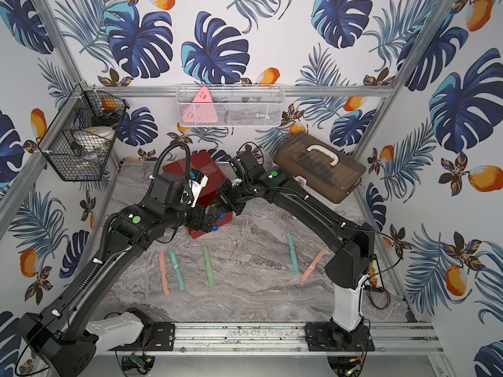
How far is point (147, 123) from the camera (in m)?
1.10
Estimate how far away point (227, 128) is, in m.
1.13
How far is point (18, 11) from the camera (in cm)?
67.9
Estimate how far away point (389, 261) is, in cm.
96.7
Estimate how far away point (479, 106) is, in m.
0.64
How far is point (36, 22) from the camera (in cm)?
74.8
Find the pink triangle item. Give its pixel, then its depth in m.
(202, 110), 0.917 m
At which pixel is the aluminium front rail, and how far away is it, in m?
(191, 337), 0.773 m
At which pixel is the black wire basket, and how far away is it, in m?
(79, 143), 0.832 m
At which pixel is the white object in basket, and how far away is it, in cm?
(97, 139), 82.0 cm
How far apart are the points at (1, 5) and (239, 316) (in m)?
1.09
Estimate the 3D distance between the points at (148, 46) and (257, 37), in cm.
37.3
